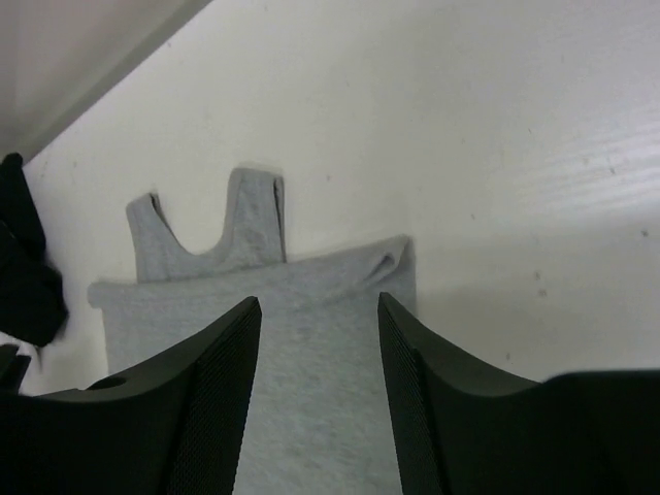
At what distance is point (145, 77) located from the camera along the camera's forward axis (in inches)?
14.41

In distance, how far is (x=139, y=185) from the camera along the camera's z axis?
385mm

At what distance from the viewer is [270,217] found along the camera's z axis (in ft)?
0.94

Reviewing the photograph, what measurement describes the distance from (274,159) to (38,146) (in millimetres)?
445

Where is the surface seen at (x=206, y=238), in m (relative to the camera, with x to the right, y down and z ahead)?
(-0.102, -0.010, 0.330)

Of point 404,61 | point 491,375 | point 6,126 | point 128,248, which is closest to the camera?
point 491,375

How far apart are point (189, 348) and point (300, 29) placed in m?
0.23

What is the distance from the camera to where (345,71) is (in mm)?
242

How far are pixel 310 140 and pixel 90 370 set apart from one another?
411 millimetres

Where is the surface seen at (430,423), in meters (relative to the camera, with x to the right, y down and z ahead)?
(0.017, 0.029, 0.069)

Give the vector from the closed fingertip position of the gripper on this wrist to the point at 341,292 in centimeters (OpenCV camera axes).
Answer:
(1.1, 0.6, 10.5)

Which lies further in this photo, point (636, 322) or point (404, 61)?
point (404, 61)

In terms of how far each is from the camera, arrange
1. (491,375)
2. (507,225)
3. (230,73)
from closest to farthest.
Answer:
1. (491,375)
2. (507,225)
3. (230,73)

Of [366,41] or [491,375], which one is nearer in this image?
[491,375]

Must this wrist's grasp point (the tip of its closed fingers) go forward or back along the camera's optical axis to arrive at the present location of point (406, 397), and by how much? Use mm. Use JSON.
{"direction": "back", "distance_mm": 58}

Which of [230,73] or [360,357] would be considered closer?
[360,357]

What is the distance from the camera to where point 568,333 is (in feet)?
0.60

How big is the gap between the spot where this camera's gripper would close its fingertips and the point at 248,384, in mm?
39

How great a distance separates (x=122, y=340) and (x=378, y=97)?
36.6 centimetres

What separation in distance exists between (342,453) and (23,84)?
1.696 feet

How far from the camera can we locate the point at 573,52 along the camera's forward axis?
0.17m

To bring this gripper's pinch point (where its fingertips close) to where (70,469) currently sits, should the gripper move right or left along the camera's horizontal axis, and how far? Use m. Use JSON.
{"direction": "left", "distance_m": 0.026}

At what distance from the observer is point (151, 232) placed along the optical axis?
0.38 metres

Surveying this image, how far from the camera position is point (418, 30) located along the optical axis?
0.700ft

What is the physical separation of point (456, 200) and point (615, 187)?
0.07 metres

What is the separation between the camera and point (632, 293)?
0.17 m

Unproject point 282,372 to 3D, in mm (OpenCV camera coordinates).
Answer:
(-36, 87, 290)
